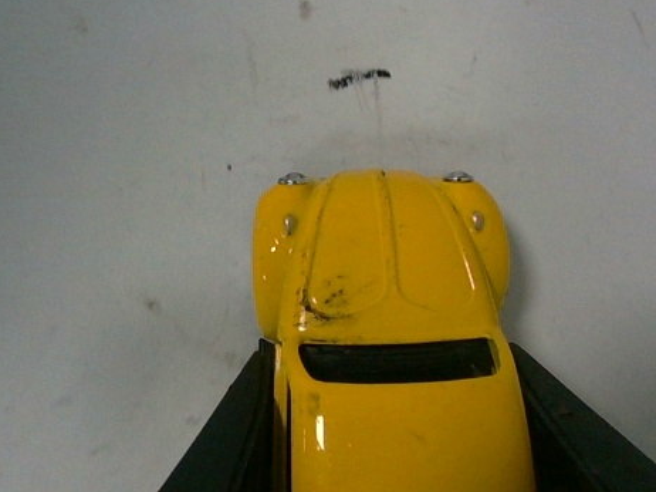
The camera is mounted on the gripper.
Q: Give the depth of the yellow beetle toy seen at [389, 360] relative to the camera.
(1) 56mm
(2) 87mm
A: (2)
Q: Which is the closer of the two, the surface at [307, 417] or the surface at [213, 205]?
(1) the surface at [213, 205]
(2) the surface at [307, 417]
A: (2)
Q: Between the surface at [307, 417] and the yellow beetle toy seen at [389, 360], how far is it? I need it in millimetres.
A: 15mm
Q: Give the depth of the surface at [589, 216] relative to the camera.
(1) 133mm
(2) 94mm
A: (1)
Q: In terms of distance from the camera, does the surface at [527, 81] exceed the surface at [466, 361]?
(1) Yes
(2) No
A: (1)
